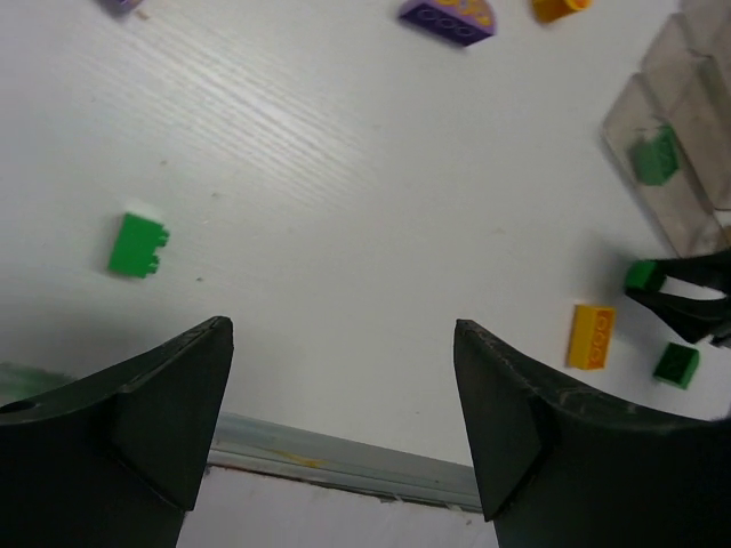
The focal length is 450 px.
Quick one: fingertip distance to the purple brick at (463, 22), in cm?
About 25.8 cm.

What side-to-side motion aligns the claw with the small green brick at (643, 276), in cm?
Looks like 30.6 cm right.

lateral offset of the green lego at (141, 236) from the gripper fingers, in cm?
Around 11.2 cm left.

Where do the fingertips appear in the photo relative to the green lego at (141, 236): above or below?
The fingertips appear below the green lego at (141, 236) in the photo.

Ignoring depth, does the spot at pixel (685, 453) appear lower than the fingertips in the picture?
Yes.

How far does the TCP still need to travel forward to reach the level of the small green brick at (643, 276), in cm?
Close to 21.9 cm.

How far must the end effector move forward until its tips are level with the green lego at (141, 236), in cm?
8.7 cm more.

